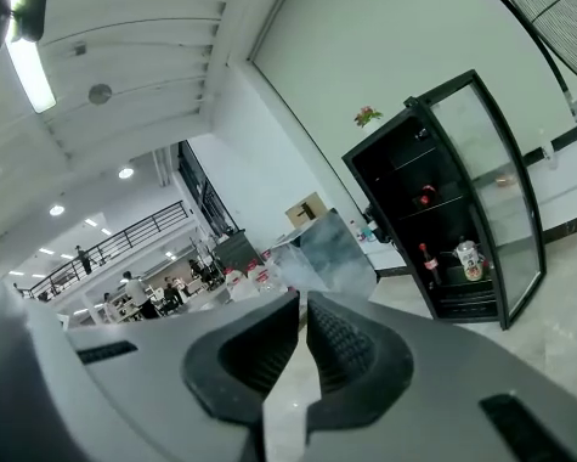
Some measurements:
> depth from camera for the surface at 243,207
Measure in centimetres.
287.4 cm
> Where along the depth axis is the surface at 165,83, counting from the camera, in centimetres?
143.5 cm
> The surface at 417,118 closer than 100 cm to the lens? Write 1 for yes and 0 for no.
1
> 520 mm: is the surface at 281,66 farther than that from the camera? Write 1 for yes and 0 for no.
1
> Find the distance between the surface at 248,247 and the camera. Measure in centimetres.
260.0 cm
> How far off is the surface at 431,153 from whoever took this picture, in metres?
0.594 m
